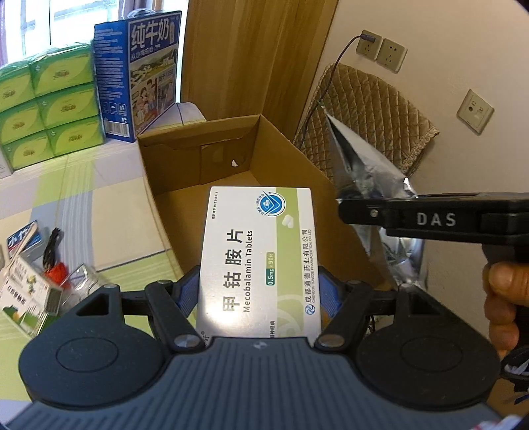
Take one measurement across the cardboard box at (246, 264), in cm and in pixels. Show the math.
Real span ≈ 6.7 cm
Opposite edges: (201, 264), (317, 265)
Span in the image = √((317 − 201)² + (265 − 264)²) = 116 px
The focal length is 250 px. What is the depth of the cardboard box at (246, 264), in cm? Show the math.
Distance = focal length × real span ÷ span in the image = 250 × 6.7 ÷ 116 = 14.4 cm
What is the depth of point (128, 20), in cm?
29.3
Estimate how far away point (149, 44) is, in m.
0.39
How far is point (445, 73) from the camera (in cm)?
42.6
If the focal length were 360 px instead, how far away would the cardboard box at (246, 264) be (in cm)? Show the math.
Distance = focal length × real span ÷ span in the image = 360 × 6.7 ÷ 116 = 20.8 cm
